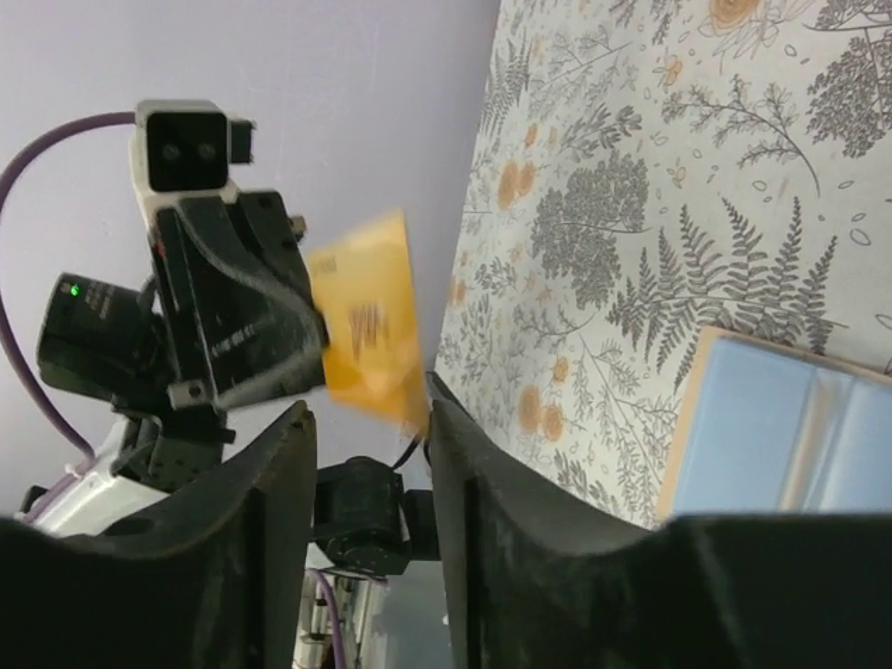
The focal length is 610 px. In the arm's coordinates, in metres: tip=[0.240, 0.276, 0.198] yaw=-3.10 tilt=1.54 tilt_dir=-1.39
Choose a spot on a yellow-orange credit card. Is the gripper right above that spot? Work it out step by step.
Yellow-orange credit card: at (359, 269)
Going straight down, the gripper lands: right of the picture
Gap right in the picture: about -0.021 m
Gap up in the picture: about 0.061 m
Picture right, in the arm's axes = (cos(yaw), sin(yaw)) = (cos(-3.10), sin(-3.10)) = (-0.999, -0.042)
Picture up, in the arm's axes = (-sin(yaw), cos(yaw)) = (0.042, -0.999)
Move = gap right * picture right + gap up * picture up = -0.021 * (-0.999, -0.042) + 0.061 * (0.042, -0.999) = (0.024, -0.060) m
New position = tip + move = (0.240, 0.276) + (0.024, -0.060) = (0.264, 0.216) m
Distance to move = sqrt(0.024^2 + (-0.060)^2) = 0.065 m
Lined up (within 0.02 m)? 0.065 >= 0.02, so no
